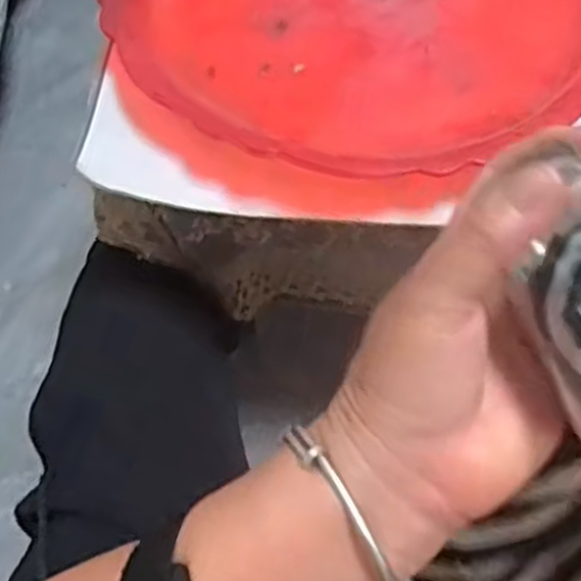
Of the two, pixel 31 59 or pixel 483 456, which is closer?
pixel 483 456

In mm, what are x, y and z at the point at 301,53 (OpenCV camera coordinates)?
(7, -157, 502)

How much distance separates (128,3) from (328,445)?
364 millimetres

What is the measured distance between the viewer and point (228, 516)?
0.847ft

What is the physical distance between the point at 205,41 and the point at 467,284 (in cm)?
34.2

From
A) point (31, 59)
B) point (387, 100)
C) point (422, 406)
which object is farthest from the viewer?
point (31, 59)

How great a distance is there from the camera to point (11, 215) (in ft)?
3.527

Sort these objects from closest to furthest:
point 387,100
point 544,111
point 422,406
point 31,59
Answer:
point 422,406 < point 544,111 < point 387,100 < point 31,59

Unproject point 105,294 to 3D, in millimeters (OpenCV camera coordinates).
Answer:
(-142, 2, 616)

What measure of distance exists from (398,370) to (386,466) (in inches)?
1.18

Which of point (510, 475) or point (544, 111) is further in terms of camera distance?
point (544, 111)

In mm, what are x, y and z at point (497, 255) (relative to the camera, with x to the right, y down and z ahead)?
(61, -10, 220)

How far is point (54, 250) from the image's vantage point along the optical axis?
105.8cm

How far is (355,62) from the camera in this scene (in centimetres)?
49.7

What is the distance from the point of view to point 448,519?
0.819ft

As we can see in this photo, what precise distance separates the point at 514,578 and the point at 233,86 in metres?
0.328

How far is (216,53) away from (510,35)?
0.639ft

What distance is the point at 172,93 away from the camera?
471 millimetres

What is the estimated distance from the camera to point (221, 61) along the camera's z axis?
498 mm

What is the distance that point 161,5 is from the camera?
20.35 inches

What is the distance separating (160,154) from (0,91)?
0.789 metres

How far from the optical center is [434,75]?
48.8cm
